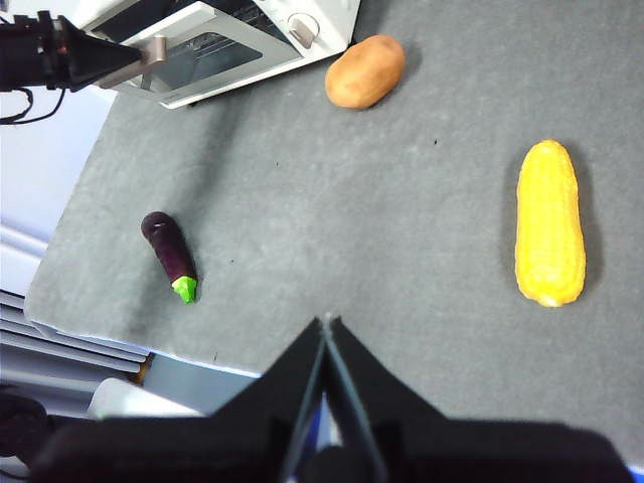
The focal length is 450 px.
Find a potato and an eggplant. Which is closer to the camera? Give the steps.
Potato: pixel (367, 70), depth ≈ 47.8 cm
Eggplant: pixel (159, 228), depth ≈ 60.7 cm
Depths: 47.8 < 60.7
Closer: potato
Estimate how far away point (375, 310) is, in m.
0.417
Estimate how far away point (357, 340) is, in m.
0.114
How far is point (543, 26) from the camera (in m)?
0.433
